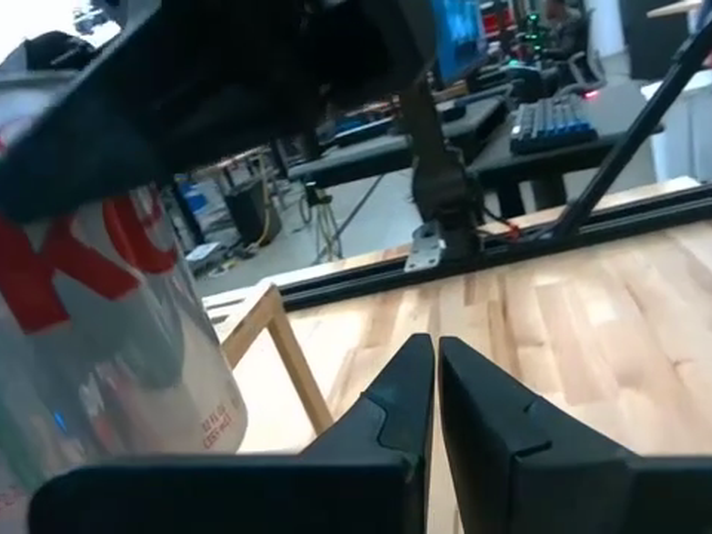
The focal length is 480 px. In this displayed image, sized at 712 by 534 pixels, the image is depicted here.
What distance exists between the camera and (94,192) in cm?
11.0

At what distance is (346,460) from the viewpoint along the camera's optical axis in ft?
0.114

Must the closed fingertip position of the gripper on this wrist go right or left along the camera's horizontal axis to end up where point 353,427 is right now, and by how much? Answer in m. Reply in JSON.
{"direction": "left", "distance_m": 0.018}

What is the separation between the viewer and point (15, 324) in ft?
0.354

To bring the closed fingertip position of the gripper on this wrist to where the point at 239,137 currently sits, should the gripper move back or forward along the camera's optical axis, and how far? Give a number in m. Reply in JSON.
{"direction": "forward", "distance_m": 0.021}

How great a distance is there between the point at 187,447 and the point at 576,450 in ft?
0.354

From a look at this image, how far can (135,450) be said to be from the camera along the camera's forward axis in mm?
122

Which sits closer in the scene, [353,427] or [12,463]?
[353,427]

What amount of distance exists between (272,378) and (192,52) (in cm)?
49.6

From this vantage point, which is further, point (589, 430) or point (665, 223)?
point (665, 223)

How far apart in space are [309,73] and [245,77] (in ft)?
0.060

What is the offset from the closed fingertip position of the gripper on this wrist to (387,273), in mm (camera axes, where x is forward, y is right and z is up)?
(599, 30, 10)

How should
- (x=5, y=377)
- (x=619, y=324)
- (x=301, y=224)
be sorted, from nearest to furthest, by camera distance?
(x=5, y=377), (x=619, y=324), (x=301, y=224)

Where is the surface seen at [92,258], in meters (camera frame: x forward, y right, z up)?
(0.115, -0.060, 0.002)

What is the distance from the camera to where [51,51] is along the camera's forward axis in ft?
0.606

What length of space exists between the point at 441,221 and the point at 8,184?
0.598 m

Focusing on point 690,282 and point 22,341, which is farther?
point 690,282

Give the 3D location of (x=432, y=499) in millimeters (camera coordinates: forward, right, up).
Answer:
(337, 55, -166)

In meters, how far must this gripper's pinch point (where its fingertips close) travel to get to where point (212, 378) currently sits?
0.071

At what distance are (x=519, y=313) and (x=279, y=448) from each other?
288 mm

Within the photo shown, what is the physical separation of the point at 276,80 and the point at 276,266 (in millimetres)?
3649

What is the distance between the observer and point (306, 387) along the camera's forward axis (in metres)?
0.380

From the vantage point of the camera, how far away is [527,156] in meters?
0.889

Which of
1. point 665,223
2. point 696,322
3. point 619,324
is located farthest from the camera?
point 665,223

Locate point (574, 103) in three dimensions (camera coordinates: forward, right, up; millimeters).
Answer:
(1083, 511, 383)

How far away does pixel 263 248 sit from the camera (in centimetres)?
435.1

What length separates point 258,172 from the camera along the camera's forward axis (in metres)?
4.852
